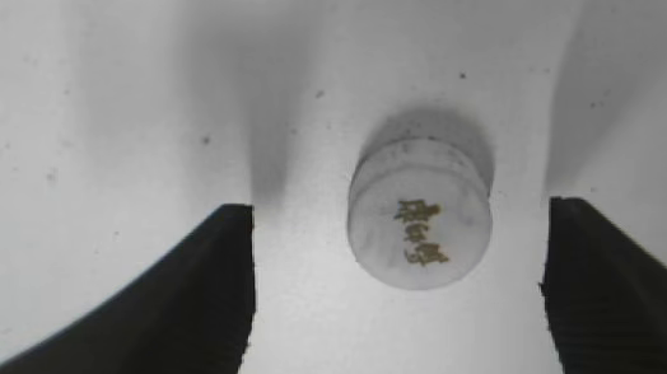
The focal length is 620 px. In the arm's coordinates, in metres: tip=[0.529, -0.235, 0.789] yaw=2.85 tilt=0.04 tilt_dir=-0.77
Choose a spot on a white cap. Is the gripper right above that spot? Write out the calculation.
White cap: at (420, 218)
Where the gripper would land: (404, 246)
Offset right in the image ≈ 0.003 m
Offset up in the image ≈ 0.006 m
Image right, in the arm's axes = (cos(yaw), sin(yaw)) = (cos(2.85), sin(2.85)) = (-0.958, 0.287)
Image up, in the arm's axes = (-sin(yaw), cos(yaw)) = (-0.287, -0.958)
Move = offset right * image right + offset up * image up = 0.003 * (-0.958, 0.287) + 0.006 * (-0.287, -0.958) = (-0.005, -0.005) m
Goal = tip + move = (0.529, -0.235) + (-0.005, -0.005) = (0.524, -0.240) m
Length of the move = sqrt((-0.005)^2 + (-0.005)^2) = 0.007 m
Lined up (within 0.02 m)? 0.007 < 0.02, so yes
